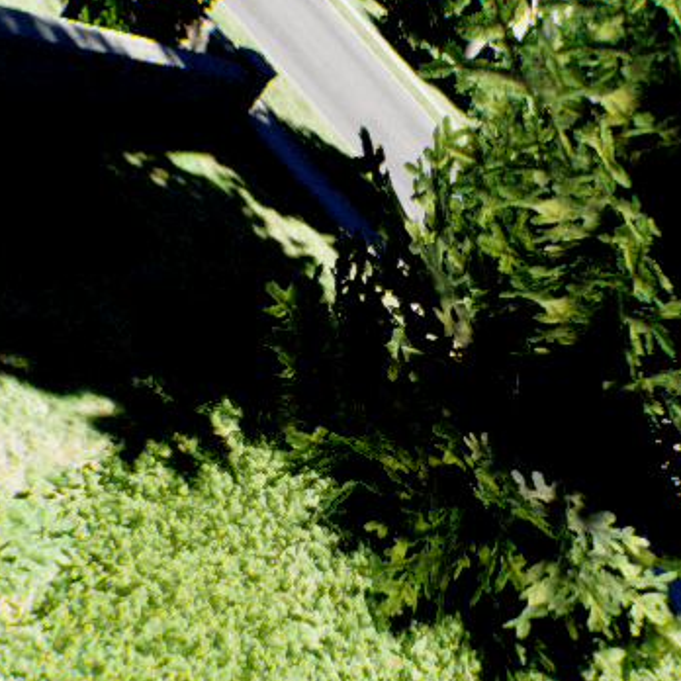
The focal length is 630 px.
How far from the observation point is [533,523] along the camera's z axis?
4385 millimetres

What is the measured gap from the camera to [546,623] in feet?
18.1

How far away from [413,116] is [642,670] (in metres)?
16.0

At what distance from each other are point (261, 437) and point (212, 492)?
834 mm

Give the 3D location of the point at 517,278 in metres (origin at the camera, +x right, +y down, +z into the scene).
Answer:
(0.97, -0.33, 3.39)

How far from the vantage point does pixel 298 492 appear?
511 cm

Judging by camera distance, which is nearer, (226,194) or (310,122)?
(226,194)

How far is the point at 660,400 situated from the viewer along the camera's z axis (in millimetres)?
4031

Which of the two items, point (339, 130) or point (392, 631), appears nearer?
point (392, 631)

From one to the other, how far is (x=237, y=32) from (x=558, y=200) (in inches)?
394

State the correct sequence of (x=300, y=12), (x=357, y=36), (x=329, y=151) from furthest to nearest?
(x=357, y=36) > (x=300, y=12) > (x=329, y=151)

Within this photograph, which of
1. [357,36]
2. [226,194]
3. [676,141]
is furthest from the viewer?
[357,36]

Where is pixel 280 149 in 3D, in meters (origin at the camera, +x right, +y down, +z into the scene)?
(-0.86, -2.83, 9.70)

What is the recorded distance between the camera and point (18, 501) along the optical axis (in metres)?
3.67

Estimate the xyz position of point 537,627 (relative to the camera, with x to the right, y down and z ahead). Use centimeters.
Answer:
(206, 299, 620)

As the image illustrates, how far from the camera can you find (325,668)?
4190 millimetres

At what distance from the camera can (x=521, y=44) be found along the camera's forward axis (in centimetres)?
387

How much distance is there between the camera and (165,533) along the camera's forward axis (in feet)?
13.4

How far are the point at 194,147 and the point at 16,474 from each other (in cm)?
532

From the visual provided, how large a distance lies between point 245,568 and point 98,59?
4977mm

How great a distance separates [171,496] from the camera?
168 inches

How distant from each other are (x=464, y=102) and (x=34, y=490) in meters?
26.9

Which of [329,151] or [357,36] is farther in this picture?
[357,36]
